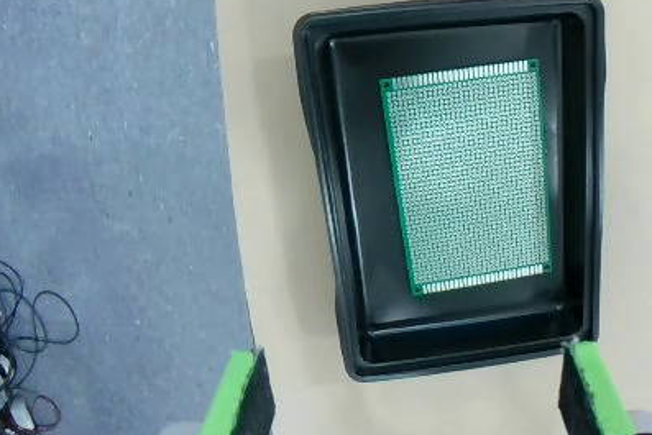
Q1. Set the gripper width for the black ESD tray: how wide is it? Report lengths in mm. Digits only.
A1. 131

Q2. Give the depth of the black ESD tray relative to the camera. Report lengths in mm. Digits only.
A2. 319

